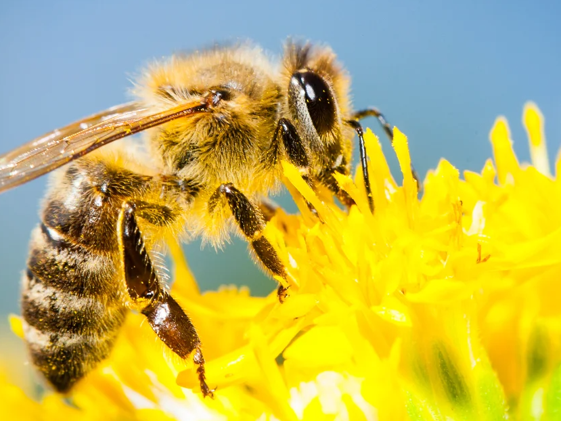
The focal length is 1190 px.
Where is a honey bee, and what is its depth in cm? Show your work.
Position in the image: (168, 191)
Edge pixels: (21, 305), (333, 59)
Span in the image = sqrt((333 - 21)^2 + (305 - 59)^2) = 397 px
Physical span ≈ 1.1 cm
Depth = focal length * physical span / span in the image = 1190 * 1.1 / 397 = 3.3 cm
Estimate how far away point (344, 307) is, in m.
0.031
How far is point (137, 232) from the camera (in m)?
0.033
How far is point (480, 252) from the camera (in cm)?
3.1
